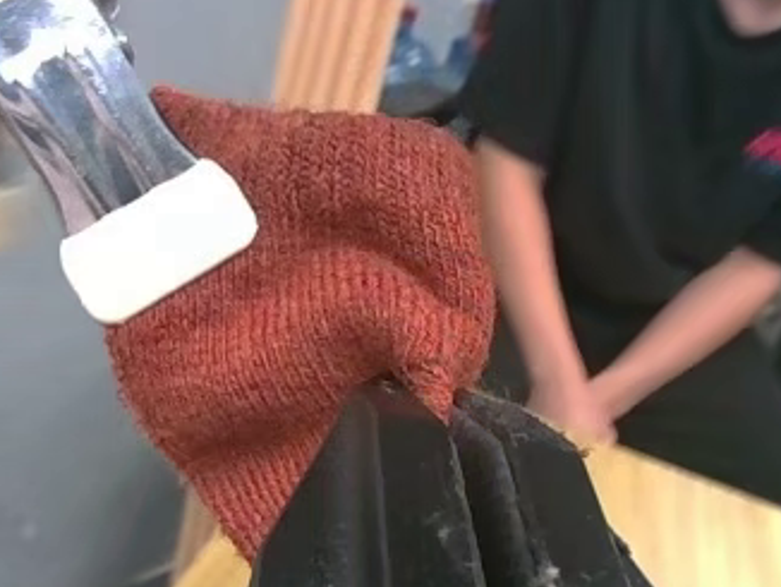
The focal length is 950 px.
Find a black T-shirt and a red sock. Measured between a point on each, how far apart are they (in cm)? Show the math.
Black T-shirt: at (691, 140), depth ≈ 86.6 cm
Red sock: at (360, 283), depth ≈ 10.1 cm
Gap in the image plane ≈ 37.5 cm
Depth gap = 86.6 − 10.1 = 76.5 cm
Total distance = √(gap in the image plane² + depth gap²) = √(37.5² + 76.5²) = 85.2 cm
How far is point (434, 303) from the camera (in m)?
0.102
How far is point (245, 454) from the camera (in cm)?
10.9
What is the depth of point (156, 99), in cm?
12.8
